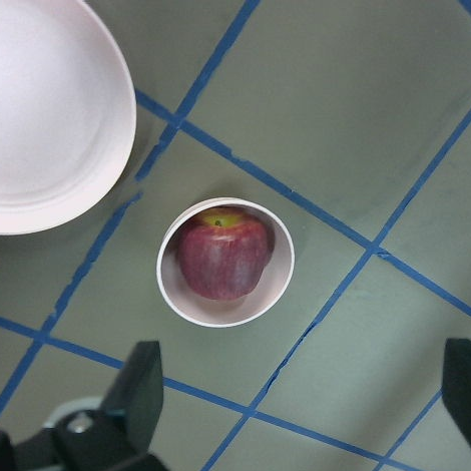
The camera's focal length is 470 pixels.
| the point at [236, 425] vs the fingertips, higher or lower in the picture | lower |
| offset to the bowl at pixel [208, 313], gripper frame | 7.0 cm left; 8.3 cm down; 25.4 cm forward |
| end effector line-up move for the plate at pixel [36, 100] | 19.0 cm left; 10.0 cm up |
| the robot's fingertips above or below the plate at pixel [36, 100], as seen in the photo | below |
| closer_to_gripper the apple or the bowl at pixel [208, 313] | the apple |
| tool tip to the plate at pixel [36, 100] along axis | 21.5 cm |
